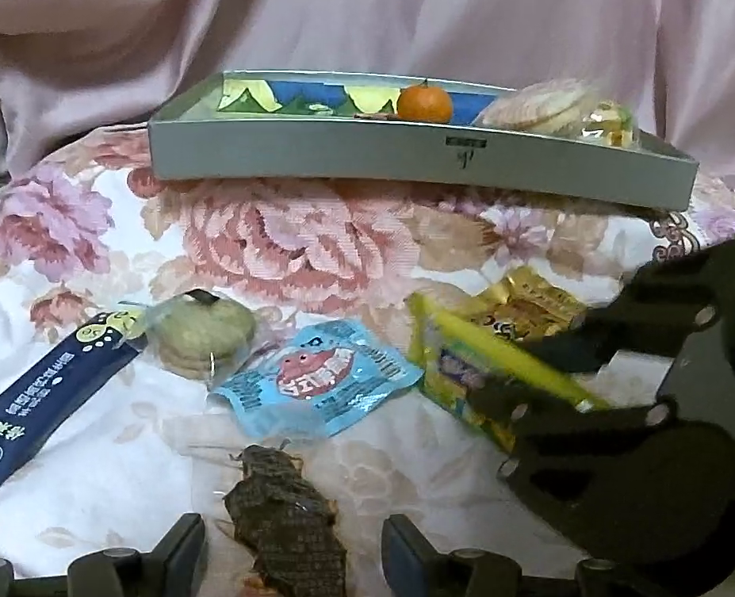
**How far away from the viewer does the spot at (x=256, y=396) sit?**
25.4 cm

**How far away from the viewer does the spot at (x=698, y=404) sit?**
13.8 cm

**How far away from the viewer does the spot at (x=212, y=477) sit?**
22.4 cm

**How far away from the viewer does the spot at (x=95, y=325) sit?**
29.1 cm

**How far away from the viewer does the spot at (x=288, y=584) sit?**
12.3 cm

